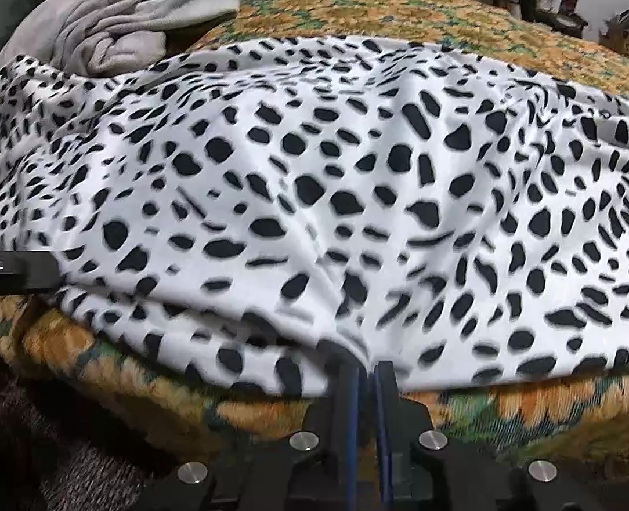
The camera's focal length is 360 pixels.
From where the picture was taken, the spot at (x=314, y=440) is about 7.6 centimeters away.
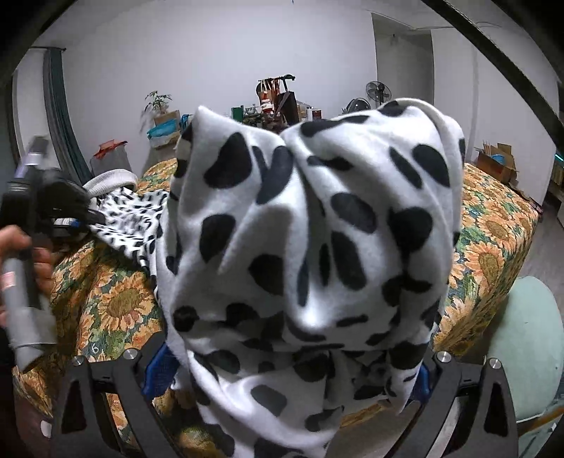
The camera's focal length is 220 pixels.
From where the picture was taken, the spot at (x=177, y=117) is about 185.8 centimeters away.
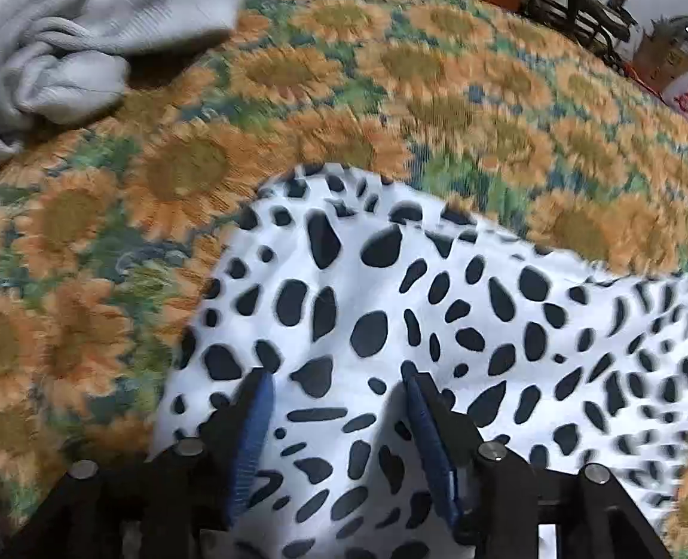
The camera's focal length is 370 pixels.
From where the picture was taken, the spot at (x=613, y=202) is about 18.4 centimeters away.
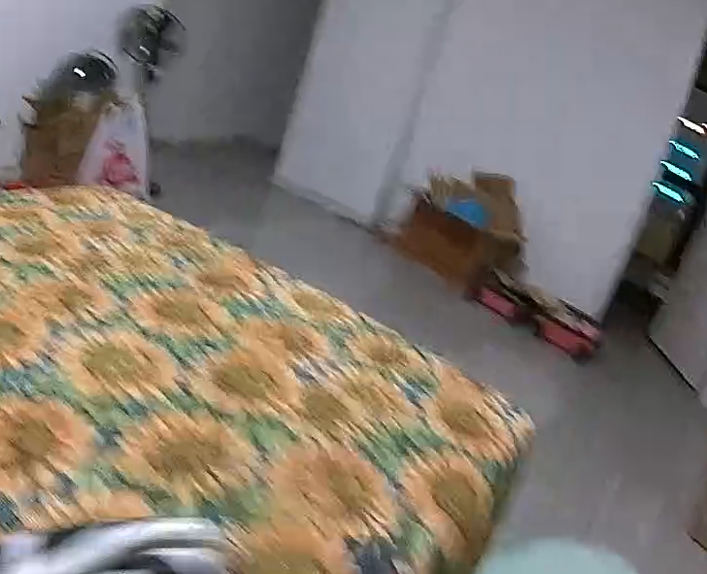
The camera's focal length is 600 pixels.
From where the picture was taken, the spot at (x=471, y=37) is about 338.1 centimeters away.
